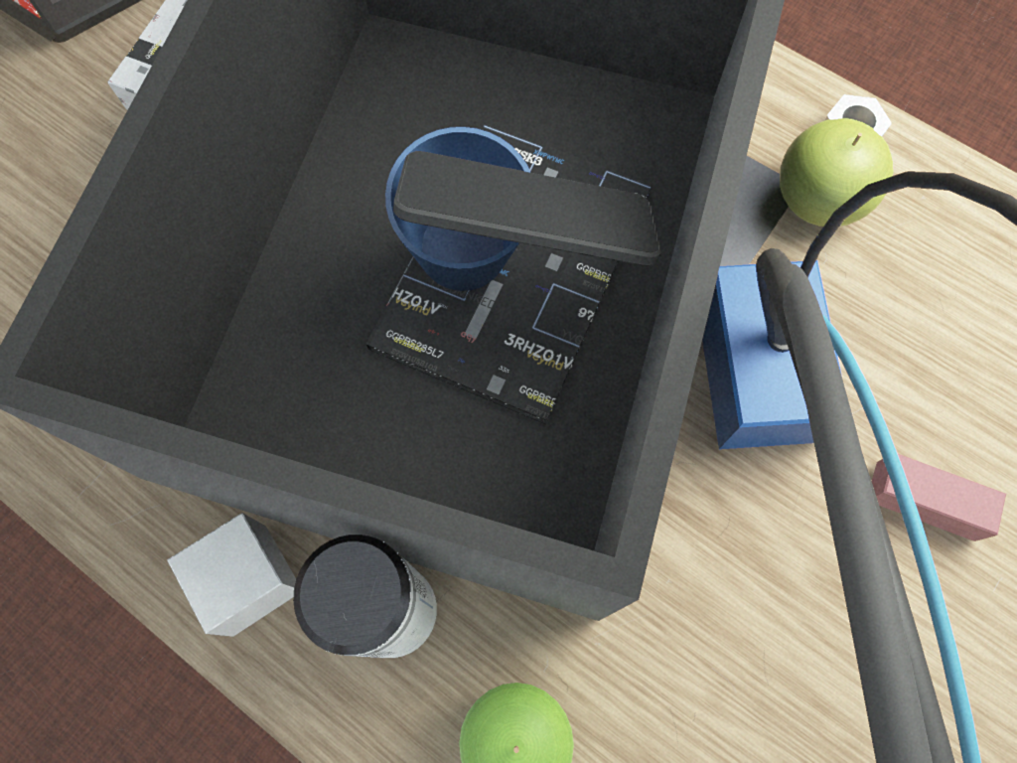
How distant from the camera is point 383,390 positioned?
0.533 meters

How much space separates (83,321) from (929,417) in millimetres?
498

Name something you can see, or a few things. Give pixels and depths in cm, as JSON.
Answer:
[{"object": "can", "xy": [363, 599], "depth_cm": 36.3}]

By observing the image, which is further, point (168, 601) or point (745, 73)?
point (168, 601)

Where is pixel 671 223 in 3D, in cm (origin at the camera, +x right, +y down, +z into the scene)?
(11.4, -11.1, 57.2)

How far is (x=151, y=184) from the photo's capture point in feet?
1.378

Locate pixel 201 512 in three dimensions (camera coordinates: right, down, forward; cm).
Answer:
(-19.2, 8.2, 51.1)

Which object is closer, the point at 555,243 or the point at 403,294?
the point at 555,243

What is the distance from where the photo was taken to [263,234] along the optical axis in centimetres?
56.2

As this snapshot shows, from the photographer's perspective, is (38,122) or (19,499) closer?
(19,499)

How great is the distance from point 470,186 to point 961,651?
0.392 m

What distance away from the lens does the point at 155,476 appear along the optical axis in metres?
0.468

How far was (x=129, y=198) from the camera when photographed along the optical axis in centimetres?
40.6

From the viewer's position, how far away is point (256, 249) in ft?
1.831

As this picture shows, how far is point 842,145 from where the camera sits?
0.516 metres

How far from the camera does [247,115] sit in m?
0.496

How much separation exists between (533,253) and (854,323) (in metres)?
0.221

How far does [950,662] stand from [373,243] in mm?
426
